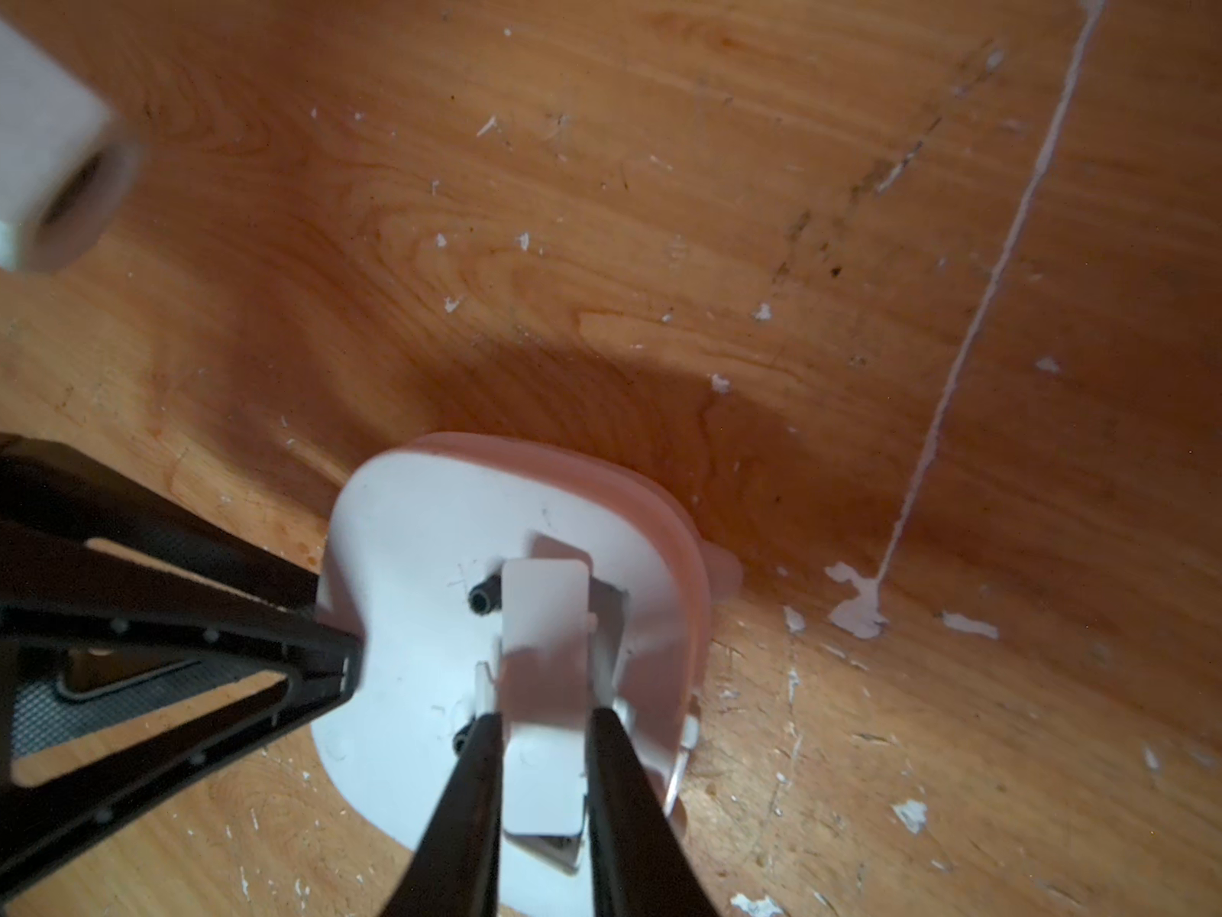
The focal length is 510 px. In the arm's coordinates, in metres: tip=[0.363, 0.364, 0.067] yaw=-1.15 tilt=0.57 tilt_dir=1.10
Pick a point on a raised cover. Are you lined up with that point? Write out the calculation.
Raised cover: at (541, 619)
Spot straight below the gripper: (550, 740)
Gap right in the image ≈ -0.003 m
Gap up in the image ≈ 0.020 m
Image right, in the arm's axes = (cos(yaw), sin(yaw)) = (cos(-1.15), sin(-1.15)) = (0.408, -0.913)
Image up, in the arm's axes = (-sin(yaw), cos(yaw)) = (0.913, 0.408)
Move = gap right × image right + gap up × image up = -0.003 × (0.408, -0.913) + 0.020 × (0.913, 0.408) = (0.017, 0.011) m
Goal = tip + move = (0.363, 0.364) + (0.017, 0.011) = (0.380, 0.375) m
Length of the move = √(0.017² + 0.011²) = 0.02025 m
Lined up (within 0.02 m)? 0.02025 ≥ 0.02, so no
